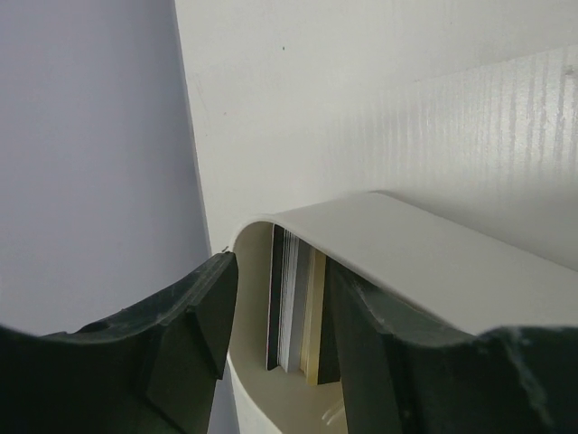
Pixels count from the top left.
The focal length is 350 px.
Operator: Given the spot at (521, 31) and the spot at (231, 153), return the one farther from the camera. Answer in a sentence.
Robot: Between the spot at (521, 31) and the spot at (231, 153), the object deeper in the scene is the spot at (231, 153).
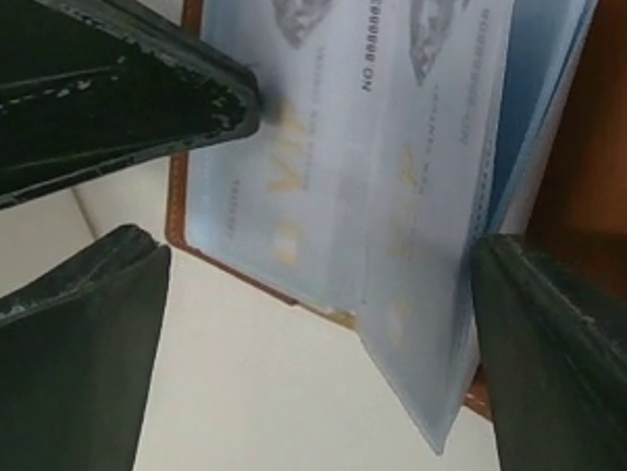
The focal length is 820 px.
Operator: Given the spot at (573, 9) and the spot at (40, 265), return the one farther from the camera. Answer in a sentence.
Robot: Between the spot at (573, 9) and the spot at (40, 265), the object deeper in the scene is the spot at (40, 265).
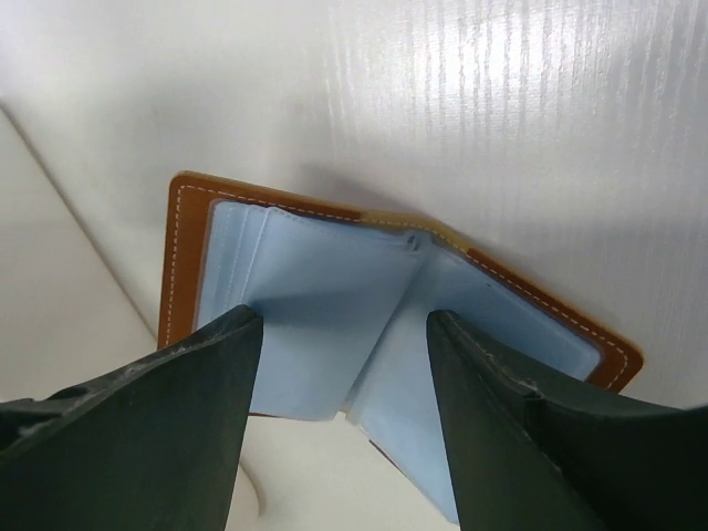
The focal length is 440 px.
Operator: Given the spot at (153, 220) and the spot at (454, 106), return the one farther from the camera. Answer in a sentence.
Robot: Between the spot at (153, 220) and the spot at (454, 106), the object deeper in the scene is the spot at (153, 220).
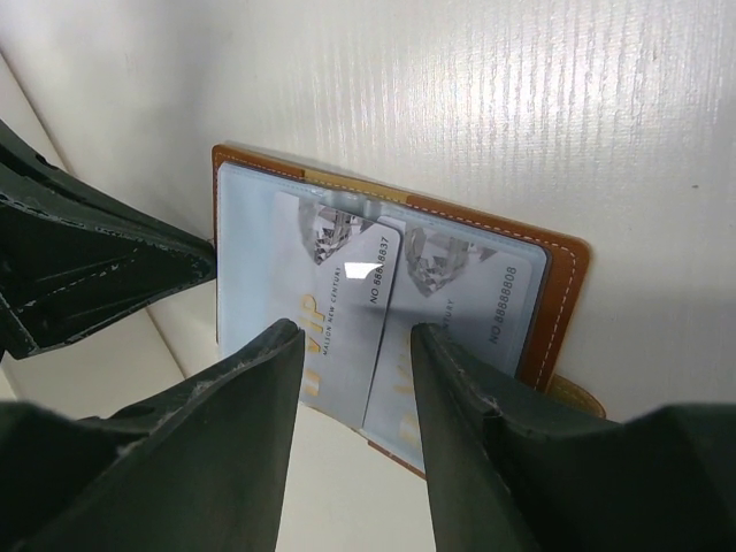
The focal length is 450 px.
Operator: Given the spot at (436, 131) and the spot at (391, 366), return the one farther from the camera. Answer in a sentence.
Robot: Between the spot at (436, 131) and the spot at (391, 366), the object deeper in the scene is the spot at (391, 366).
